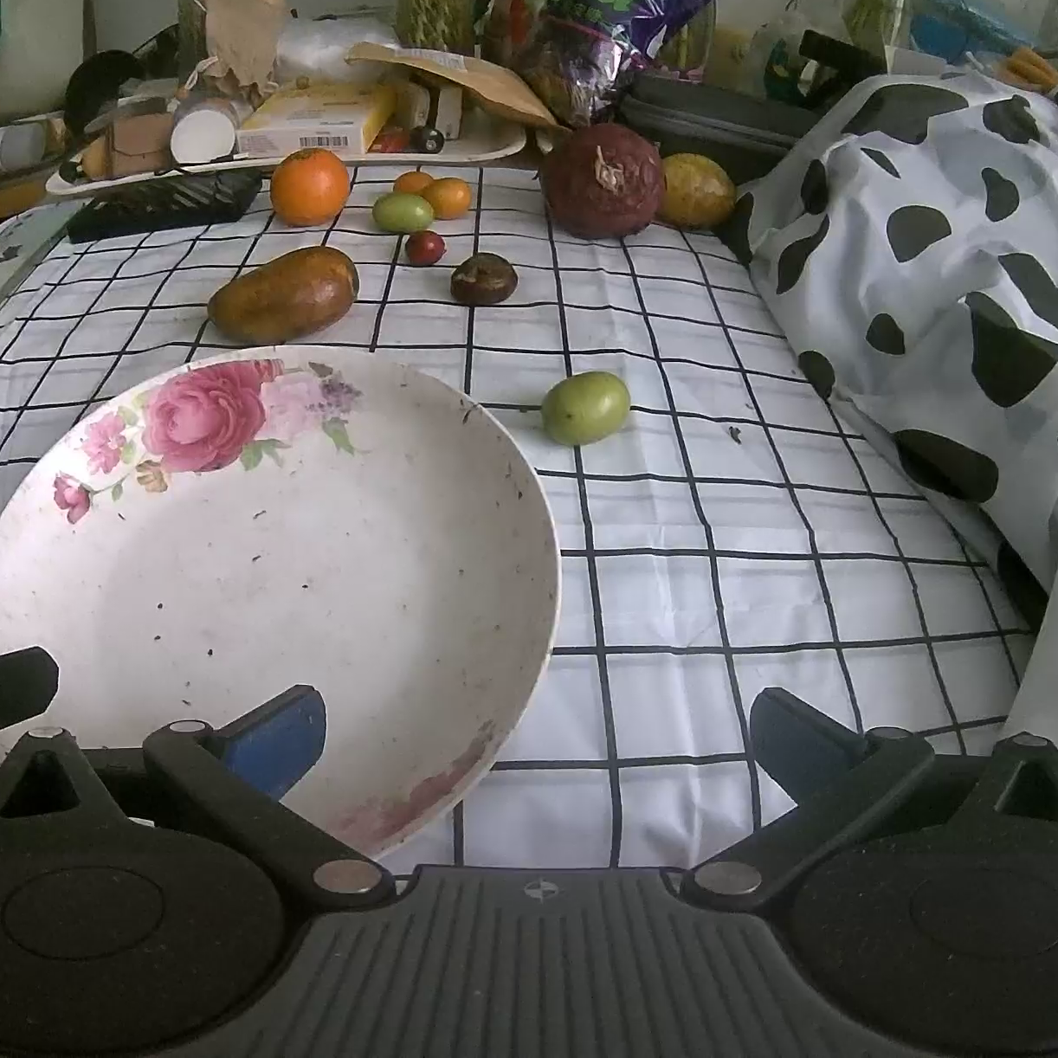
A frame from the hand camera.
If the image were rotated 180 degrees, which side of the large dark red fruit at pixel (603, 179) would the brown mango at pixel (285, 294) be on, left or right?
Right
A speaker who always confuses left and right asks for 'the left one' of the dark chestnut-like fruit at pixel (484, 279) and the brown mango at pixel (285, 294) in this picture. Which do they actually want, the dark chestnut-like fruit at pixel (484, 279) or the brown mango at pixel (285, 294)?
The dark chestnut-like fruit
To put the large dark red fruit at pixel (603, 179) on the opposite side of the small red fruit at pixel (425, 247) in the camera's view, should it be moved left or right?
Left
